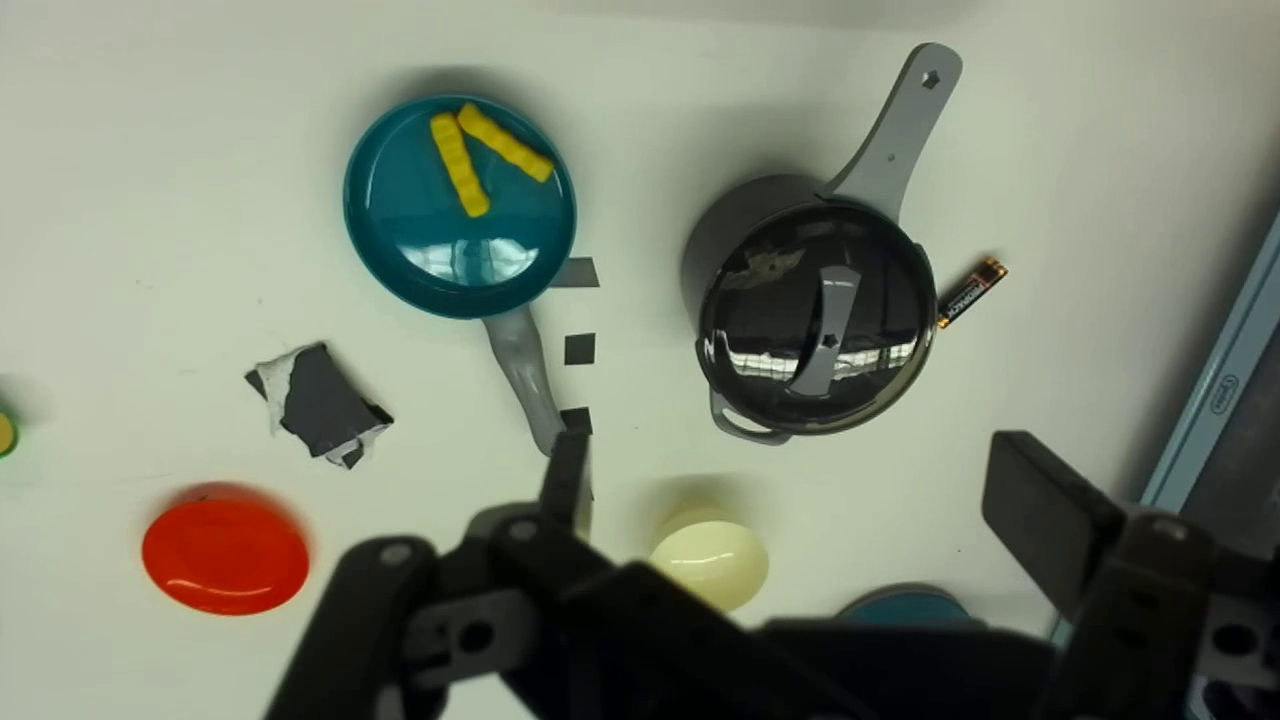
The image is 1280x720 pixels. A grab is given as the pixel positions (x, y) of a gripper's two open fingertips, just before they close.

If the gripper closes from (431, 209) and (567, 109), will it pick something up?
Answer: Yes

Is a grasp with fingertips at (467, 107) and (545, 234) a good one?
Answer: No

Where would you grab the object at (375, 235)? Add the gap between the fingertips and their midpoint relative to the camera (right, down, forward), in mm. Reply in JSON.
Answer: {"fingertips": [[483, 238], [568, 310]], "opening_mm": 62, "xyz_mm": [-64, -48, 404]}

